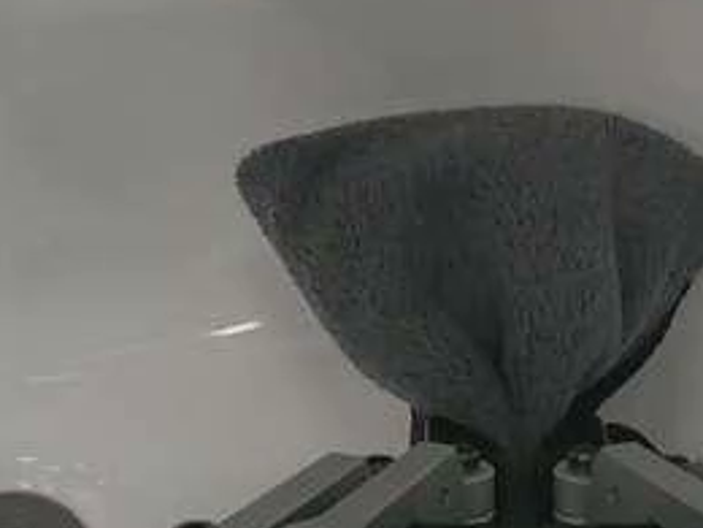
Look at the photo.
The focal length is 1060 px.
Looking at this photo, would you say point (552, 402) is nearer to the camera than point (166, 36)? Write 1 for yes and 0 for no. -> 1
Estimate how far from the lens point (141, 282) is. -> Around 11 inches.
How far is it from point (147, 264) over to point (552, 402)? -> Straight line: 6 inches.
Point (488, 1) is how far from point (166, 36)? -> My estimate is 3 inches.
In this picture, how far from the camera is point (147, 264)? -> Somewhere near 11 inches.
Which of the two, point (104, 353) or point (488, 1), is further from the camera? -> I think point (104, 353).
